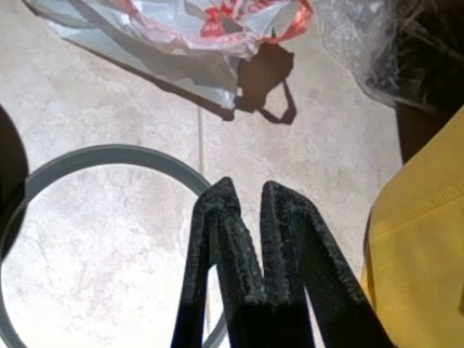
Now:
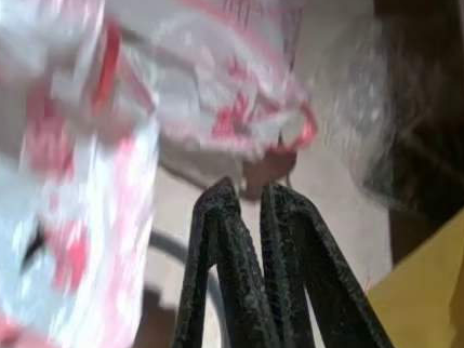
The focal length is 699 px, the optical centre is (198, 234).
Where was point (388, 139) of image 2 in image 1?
[390, 32]
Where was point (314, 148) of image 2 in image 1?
[311, 45]
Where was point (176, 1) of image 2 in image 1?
out of view
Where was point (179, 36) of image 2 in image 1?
out of view
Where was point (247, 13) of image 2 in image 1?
out of view
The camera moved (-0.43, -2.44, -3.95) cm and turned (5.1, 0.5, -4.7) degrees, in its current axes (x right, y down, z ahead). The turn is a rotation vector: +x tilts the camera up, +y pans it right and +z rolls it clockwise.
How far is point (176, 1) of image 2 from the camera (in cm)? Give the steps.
Same point in image 1: out of view, so can't triangulate
Depth by eye ≈ 73.4 cm
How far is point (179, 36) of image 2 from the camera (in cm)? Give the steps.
Same point in image 1: out of view, so can't triangulate
Depth by eye ≈ 71.7 cm
